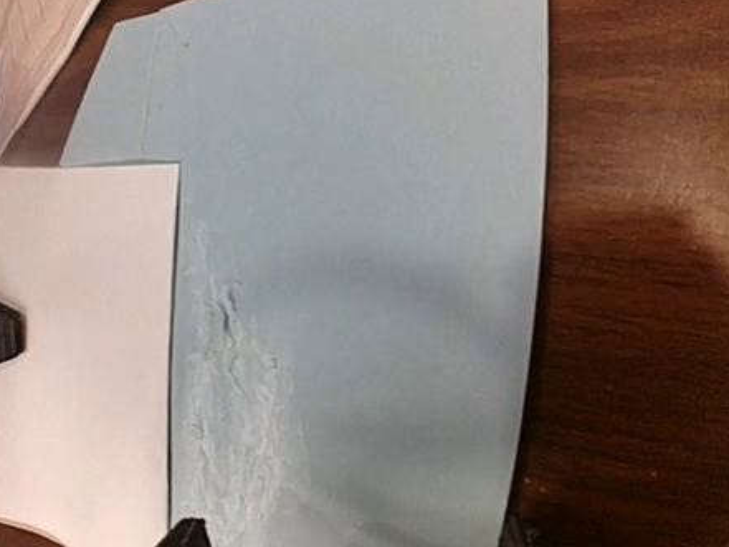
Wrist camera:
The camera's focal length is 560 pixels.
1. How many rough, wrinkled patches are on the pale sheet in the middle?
There is one rough patch.
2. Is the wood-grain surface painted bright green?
No, it's dark brown.
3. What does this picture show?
A pale blue sheet with a rough, torn-looking patch lies on a dark brown wood-grain surface, partly covered by a white sheet on the left.
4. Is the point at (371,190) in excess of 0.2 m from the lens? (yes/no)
No
